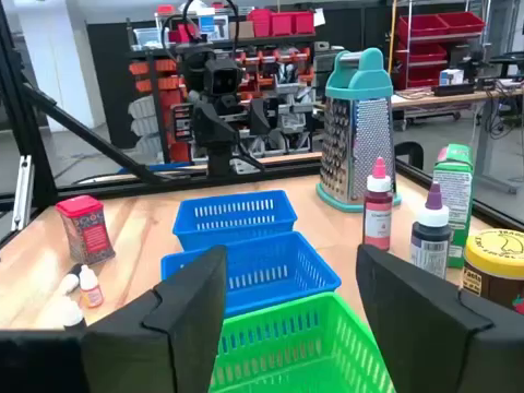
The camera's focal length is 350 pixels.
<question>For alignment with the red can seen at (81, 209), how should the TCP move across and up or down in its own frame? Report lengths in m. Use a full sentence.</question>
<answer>The in-plane displacement from the gripper axis to the red can seen at (81, 209) amounts to 0.238 m left and 0.113 m down.</answer>
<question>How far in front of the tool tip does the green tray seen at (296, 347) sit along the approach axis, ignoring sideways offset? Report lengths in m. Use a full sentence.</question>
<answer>Depth-wise, along the approach, the green tray seen at (296, 347) lies in front of the fingers by 0.131 m.</answer>
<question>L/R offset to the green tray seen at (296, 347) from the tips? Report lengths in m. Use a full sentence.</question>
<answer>The TCP must translate sideways to align with the green tray seen at (296, 347), by 0.021 m right.</answer>
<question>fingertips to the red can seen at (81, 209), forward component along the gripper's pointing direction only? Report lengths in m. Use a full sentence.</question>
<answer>Depth-wise, along the approach, the red can seen at (81, 209) lies in front of the fingers by 0.323 m.</answer>
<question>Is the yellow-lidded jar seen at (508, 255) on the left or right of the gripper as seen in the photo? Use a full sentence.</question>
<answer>With the gripper as reference, the yellow-lidded jar seen at (508, 255) sits to the right.</answer>
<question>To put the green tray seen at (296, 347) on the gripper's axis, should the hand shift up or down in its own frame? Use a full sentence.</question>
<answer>In the gripper frame, pointing straight at the green tray seen at (296, 347) requires the gripper to move down.</answer>
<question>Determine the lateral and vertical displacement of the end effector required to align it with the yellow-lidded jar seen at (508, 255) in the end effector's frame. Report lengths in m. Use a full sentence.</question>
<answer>To line the gripper up with the yellow-lidded jar seen at (508, 255) in its own frame, it should move 0.155 m right and 0.059 m down.</answer>
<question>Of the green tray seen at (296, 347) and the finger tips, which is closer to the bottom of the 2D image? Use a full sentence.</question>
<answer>The green tray seen at (296, 347) is nearer the bottom of the 2D image than the finger tips.</answer>
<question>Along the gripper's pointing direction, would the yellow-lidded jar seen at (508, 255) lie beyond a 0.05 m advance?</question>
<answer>Yes.</answer>
